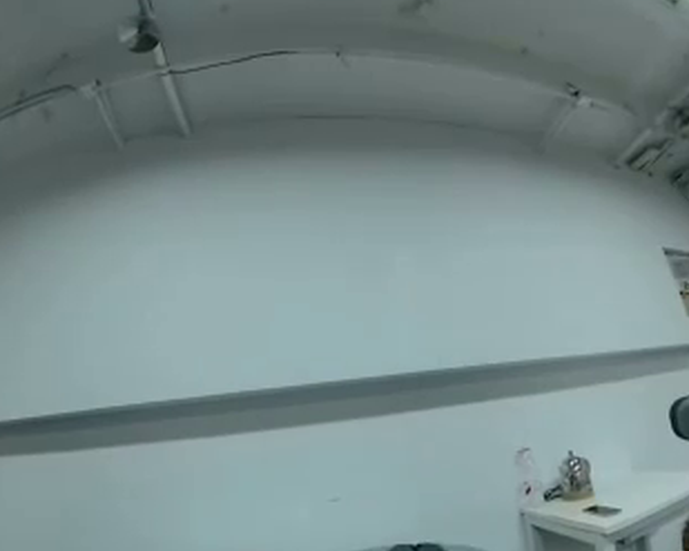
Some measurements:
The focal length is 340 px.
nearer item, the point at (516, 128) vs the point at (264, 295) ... point at (264, 295)
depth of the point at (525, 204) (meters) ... 1.90
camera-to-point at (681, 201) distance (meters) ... 2.20
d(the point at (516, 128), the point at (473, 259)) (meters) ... 1.21
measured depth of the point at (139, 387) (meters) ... 1.35
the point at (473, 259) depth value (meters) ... 1.67
